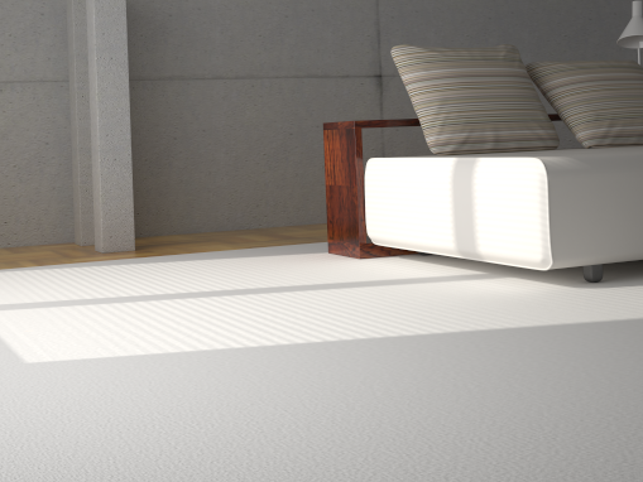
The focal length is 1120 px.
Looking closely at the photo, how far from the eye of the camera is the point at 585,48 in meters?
9.20

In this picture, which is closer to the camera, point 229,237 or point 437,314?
point 437,314

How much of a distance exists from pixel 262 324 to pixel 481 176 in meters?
1.33

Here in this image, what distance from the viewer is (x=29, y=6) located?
7354 millimetres

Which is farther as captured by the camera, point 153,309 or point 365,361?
point 153,309

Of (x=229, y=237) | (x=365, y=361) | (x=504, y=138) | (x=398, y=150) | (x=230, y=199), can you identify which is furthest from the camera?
(x=398, y=150)

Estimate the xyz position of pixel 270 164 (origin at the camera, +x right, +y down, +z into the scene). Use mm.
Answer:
(-368, -558, 8129)

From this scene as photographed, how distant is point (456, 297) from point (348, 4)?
4.44m

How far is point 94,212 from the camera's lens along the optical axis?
6863 mm

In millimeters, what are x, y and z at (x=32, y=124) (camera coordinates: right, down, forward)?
(-1925, -778, 7422)

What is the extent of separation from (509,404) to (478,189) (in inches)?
87.1

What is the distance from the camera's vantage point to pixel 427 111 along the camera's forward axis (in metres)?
5.68

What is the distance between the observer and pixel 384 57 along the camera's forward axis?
8.45m

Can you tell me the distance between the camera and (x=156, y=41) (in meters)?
7.72

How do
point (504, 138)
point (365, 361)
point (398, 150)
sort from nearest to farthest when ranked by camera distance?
point (365, 361)
point (504, 138)
point (398, 150)

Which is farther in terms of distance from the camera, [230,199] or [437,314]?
[230,199]

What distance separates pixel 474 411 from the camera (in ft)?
8.45

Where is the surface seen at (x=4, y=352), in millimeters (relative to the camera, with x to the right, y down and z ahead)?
(-994, 346, 3585)

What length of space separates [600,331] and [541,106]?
2.64m

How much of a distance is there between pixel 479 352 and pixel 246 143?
16.4 feet

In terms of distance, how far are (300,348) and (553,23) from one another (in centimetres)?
634

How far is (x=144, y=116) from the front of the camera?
7727 millimetres

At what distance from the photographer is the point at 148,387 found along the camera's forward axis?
2.98 m
